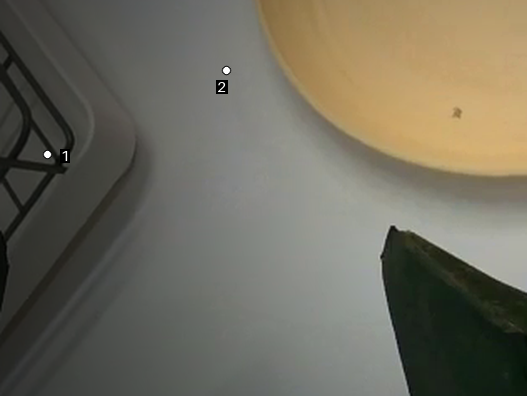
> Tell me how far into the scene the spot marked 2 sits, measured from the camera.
0.28 meters
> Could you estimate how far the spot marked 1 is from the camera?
0.31 meters
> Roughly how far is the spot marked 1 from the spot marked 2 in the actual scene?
0.10 meters
